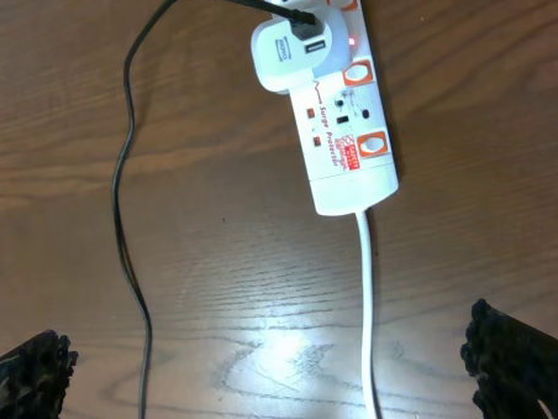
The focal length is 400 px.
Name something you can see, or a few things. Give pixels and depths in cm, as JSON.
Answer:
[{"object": "narrow white power strip", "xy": [335, 120], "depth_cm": 30.7}, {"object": "tiny red light", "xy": [352, 40], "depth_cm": 29.8}, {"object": "chunky white adapter", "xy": [289, 52], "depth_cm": 27.4}]

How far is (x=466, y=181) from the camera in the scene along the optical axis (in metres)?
0.317

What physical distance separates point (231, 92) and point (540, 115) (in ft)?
0.779

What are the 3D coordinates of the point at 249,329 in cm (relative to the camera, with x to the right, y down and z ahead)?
(-2.8, 11.3, 37.8)

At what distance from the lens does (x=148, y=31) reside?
35.7 centimetres

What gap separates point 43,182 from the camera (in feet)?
1.342

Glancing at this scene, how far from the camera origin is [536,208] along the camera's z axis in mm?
309

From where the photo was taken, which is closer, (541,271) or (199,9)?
(541,271)

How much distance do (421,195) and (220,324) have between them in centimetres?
21.7

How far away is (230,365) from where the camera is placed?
388 mm

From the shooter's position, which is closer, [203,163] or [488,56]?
[488,56]

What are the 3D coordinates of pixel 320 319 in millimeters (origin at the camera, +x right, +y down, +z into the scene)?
(36, 98, 360)

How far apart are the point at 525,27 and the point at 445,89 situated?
0.065 meters

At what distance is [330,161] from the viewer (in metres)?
0.312

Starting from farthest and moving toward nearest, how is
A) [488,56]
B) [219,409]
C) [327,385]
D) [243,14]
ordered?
[219,409]
[327,385]
[243,14]
[488,56]

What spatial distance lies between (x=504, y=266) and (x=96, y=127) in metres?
0.381

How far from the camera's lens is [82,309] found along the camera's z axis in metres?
0.422

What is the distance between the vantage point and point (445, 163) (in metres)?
0.318
